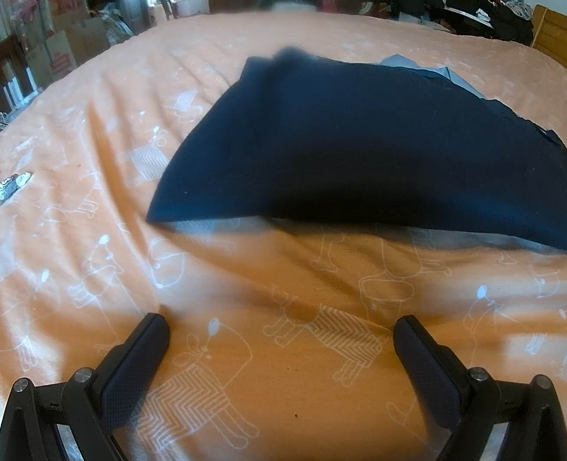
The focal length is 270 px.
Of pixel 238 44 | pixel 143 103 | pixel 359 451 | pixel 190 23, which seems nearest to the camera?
pixel 359 451

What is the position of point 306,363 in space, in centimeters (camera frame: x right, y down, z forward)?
(0.9, 5.2, 9.7)

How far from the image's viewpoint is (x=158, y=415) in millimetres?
78

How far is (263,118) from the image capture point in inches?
6.83

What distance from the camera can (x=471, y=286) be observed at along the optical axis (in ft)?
0.37

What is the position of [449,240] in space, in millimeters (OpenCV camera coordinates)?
(93, 5, 131)

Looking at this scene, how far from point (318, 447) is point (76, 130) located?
33.3cm

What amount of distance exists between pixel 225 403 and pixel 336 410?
42 millimetres

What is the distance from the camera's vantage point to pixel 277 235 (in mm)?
133

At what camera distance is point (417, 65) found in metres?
0.33

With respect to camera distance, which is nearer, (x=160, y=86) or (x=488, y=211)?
(x=488, y=211)

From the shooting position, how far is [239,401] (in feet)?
0.28

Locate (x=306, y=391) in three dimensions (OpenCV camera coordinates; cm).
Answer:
(0.9, 6.1, 8.9)

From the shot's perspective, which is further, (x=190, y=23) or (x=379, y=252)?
(x=190, y=23)

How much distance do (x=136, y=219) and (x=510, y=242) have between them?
0.765 ft

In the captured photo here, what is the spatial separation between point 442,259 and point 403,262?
24mm

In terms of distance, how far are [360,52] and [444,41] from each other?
0.66 m

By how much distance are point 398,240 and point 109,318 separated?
15.2 cm

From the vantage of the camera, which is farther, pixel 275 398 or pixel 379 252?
pixel 379 252

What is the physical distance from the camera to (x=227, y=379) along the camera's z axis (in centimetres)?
9.1

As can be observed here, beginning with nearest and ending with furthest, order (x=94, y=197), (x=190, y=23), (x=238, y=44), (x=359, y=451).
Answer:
(x=359, y=451) < (x=94, y=197) < (x=238, y=44) < (x=190, y=23)

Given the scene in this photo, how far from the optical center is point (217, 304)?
0.11 metres

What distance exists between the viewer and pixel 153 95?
25.0 cm
